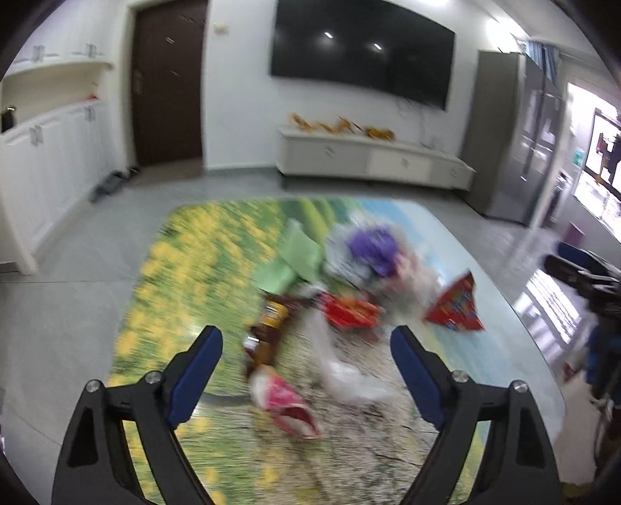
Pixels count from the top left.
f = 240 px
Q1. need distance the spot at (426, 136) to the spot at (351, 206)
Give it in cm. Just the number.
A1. 197.7

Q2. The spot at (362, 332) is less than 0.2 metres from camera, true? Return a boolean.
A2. False

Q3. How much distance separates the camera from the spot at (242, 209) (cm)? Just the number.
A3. 45.1

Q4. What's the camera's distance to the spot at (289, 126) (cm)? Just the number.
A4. 159.1

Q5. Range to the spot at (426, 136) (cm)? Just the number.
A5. 180.7

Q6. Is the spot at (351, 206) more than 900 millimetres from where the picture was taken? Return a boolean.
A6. False

